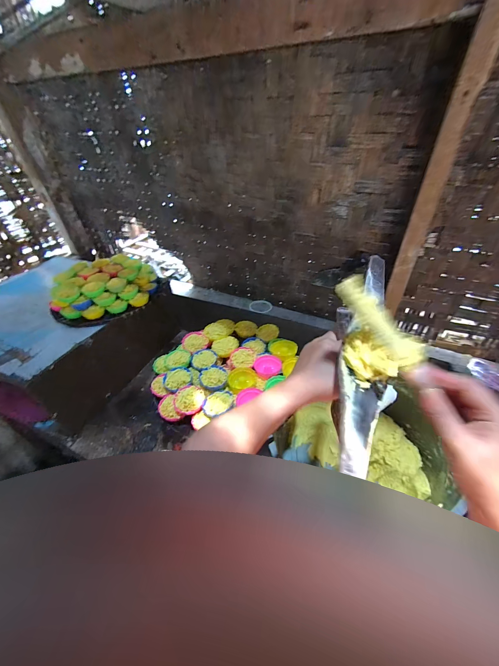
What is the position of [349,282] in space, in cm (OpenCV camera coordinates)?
(9.4, -4.8, 24.3)

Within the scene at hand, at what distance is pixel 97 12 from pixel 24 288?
2.746 ft

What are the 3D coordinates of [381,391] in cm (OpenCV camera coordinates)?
(14.0, 6.1, 27.4)

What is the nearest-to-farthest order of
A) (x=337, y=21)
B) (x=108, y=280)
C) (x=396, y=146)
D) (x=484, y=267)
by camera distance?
(x=337, y=21)
(x=396, y=146)
(x=484, y=267)
(x=108, y=280)

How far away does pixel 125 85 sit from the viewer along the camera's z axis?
0.775 meters

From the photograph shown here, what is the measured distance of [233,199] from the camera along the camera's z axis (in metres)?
0.843

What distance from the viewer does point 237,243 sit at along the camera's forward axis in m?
0.953

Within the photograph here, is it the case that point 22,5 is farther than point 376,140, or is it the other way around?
point 22,5

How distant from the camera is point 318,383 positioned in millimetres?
305

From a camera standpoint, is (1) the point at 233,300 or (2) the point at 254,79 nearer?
(2) the point at 254,79

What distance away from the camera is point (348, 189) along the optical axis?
671mm

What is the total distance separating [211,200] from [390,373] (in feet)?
2.768

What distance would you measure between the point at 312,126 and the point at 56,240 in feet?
4.288

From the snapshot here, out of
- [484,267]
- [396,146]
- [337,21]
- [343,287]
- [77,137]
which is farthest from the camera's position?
[77,137]

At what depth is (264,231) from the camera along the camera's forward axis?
0.853 metres

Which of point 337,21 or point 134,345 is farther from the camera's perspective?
point 134,345

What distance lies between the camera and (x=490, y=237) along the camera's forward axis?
618mm

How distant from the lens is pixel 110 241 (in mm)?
1312

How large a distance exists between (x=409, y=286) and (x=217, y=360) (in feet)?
1.980

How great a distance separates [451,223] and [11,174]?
161.3cm

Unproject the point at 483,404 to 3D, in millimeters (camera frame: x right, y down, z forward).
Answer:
(220, 67, 244)

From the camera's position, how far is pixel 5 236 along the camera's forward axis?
1.131 meters

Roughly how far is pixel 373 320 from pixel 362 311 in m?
0.014
